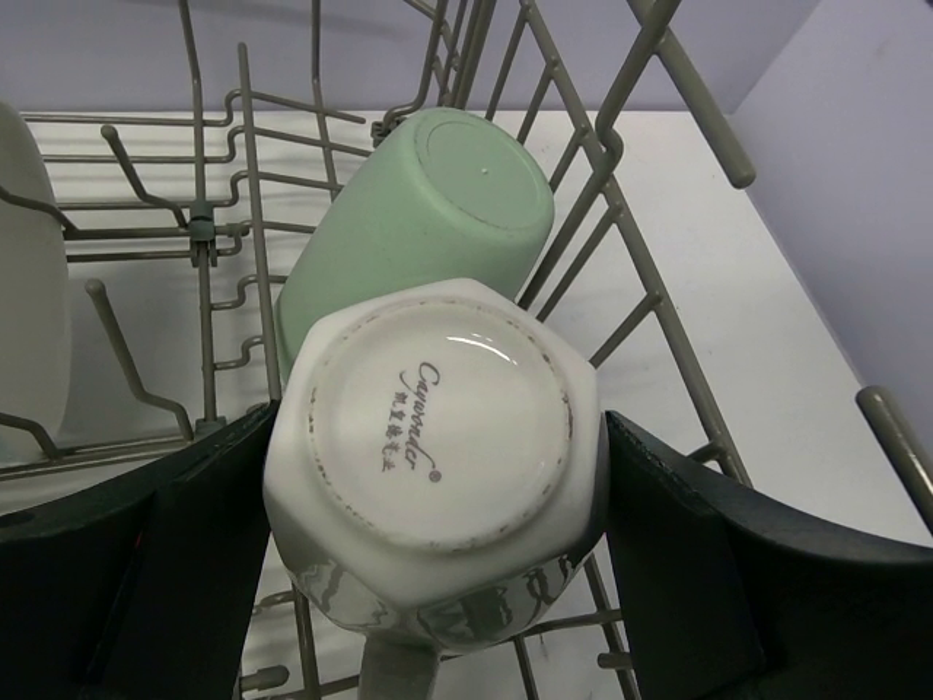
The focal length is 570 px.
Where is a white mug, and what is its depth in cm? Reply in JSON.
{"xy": [435, 480], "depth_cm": 9.3}
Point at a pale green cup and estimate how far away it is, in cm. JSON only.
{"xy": [452, 200], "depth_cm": 15.2}
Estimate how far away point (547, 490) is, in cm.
9.4
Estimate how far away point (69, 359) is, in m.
0.233
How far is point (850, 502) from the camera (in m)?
0.325
